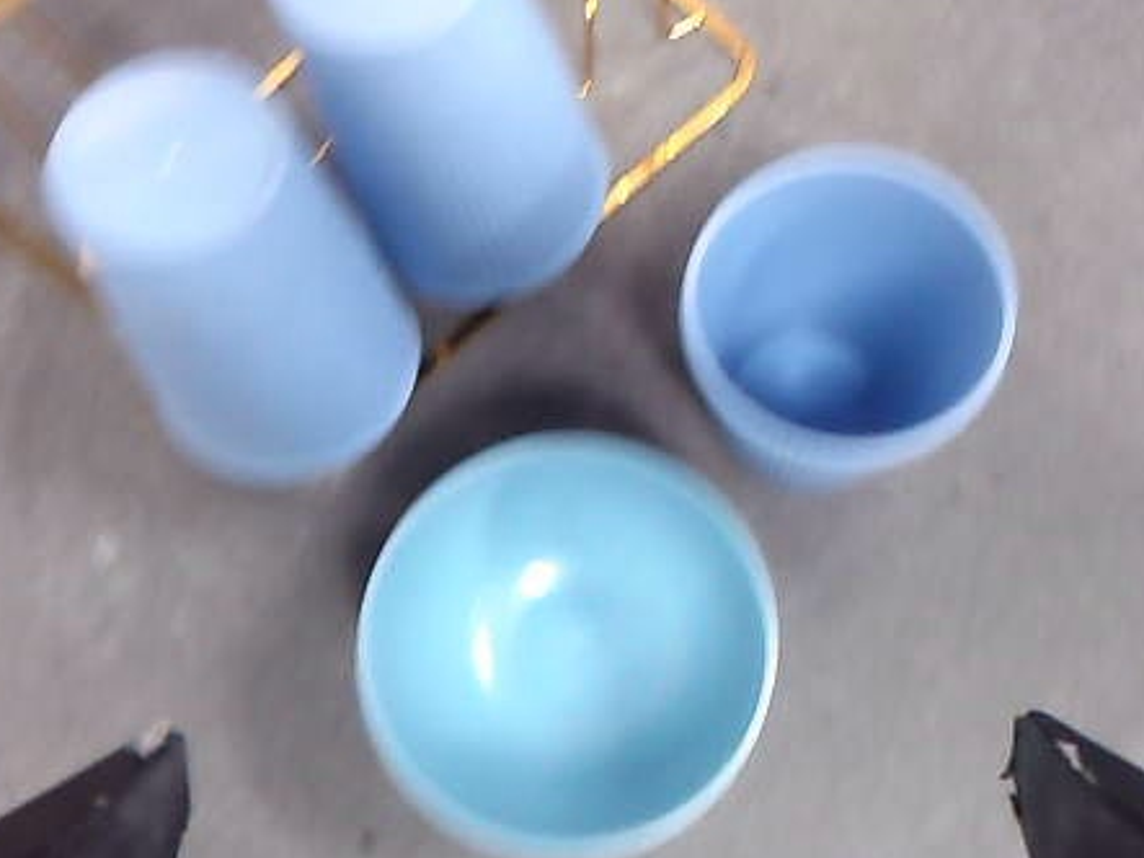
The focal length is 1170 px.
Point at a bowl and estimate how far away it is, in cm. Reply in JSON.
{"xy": [569, 621], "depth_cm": 38.3}
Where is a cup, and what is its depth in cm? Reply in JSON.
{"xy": [850, 298], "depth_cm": 37.2}
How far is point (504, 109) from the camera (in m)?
0.308
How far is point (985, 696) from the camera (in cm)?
37.7
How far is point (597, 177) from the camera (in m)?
0.375
